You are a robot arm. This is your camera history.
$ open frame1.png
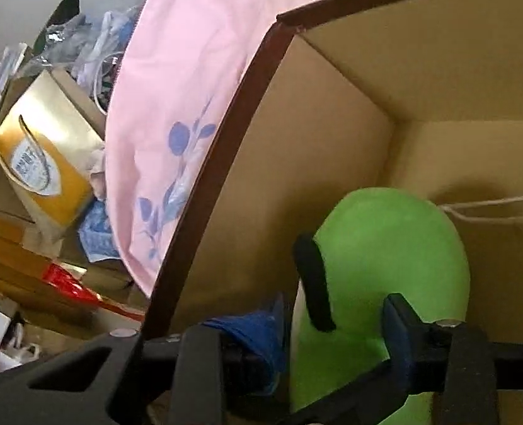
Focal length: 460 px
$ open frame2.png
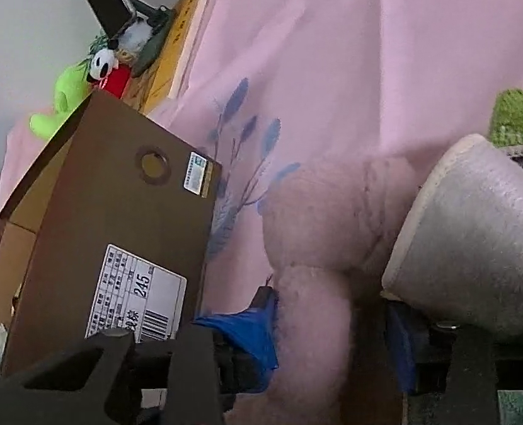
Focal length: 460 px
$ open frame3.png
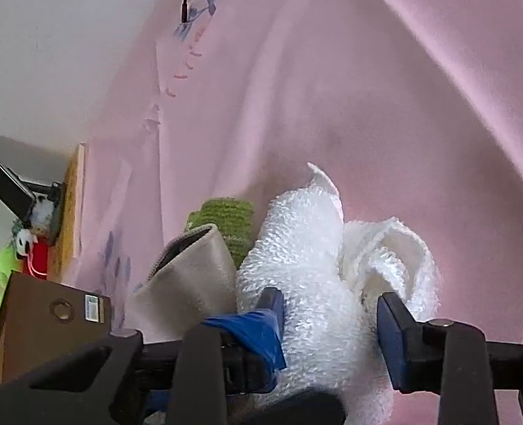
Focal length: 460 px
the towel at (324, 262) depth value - 15 cm
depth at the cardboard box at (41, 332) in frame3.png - 40 cm
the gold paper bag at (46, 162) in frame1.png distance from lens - 67 cm
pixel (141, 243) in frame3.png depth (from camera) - 43 cm
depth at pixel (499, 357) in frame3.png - 8 cm
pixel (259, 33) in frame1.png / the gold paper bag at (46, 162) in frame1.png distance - 41 cm
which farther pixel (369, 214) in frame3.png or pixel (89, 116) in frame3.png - pixel (89, 116) in frame3.png
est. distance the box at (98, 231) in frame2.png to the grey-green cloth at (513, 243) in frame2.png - 23 cm
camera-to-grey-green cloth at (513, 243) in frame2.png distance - 8 cm
